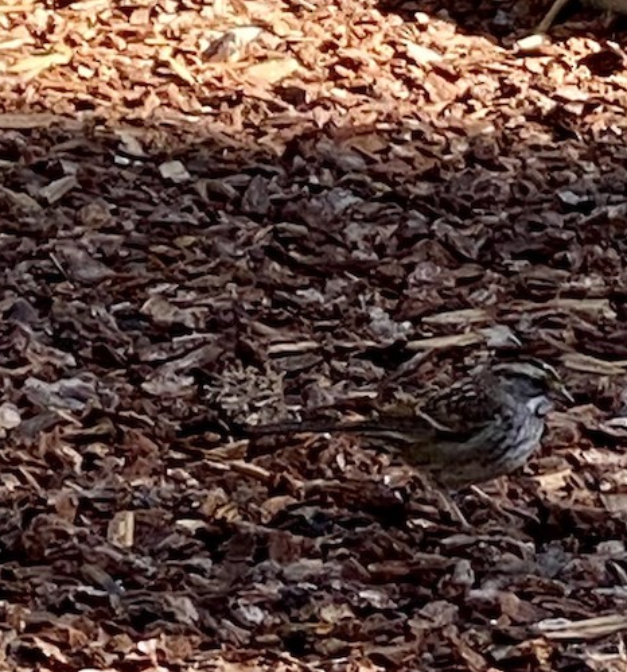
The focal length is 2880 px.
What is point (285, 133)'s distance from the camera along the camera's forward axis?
804 cm

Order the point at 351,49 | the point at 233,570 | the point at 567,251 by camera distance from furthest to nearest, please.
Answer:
the point at 351,49 → the point at 567,251 → the point at 233,570

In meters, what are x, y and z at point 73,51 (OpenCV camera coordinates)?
(-0.72, -0.85, 8.58)

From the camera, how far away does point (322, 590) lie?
5642 millimetres

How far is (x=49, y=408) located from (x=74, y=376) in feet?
0.66

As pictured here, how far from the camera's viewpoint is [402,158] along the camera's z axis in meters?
7.91

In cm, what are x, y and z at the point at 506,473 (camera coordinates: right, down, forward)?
(40, 29, 598)

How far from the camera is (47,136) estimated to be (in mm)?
7969

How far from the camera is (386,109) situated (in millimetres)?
8234

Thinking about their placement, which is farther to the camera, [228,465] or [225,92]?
[225,92]

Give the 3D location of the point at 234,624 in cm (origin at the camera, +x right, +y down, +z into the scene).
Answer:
(-15, 55, 549)

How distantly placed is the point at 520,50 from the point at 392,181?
1124 millimetres

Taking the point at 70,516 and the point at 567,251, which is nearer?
the point at 70,516

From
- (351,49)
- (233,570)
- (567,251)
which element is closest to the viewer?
(233,570)

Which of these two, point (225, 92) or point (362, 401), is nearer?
point (362, 401)

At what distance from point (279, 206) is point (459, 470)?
1.88 metres

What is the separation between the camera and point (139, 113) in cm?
815

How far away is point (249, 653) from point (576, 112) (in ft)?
10.5

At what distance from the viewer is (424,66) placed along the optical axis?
858 centimetres

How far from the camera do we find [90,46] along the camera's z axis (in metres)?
8.64

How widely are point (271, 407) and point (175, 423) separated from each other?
0.23 metres

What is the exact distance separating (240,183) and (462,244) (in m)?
0.70

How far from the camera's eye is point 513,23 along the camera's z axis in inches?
353
